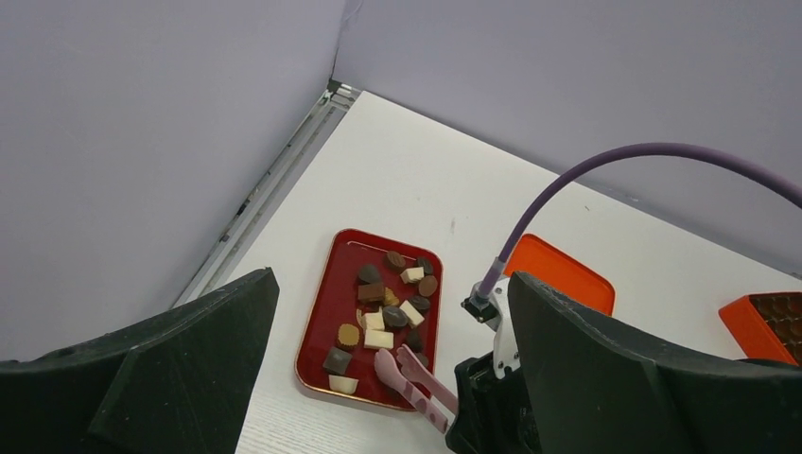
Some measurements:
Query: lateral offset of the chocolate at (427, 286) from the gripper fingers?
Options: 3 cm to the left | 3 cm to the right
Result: 3 cm to the right
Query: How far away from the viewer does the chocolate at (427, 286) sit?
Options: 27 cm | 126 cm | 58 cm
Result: 58 cm
